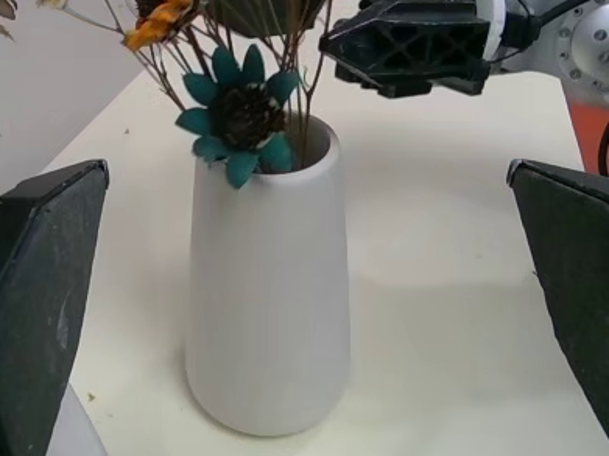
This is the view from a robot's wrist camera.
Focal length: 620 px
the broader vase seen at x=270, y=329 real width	6.7 cm
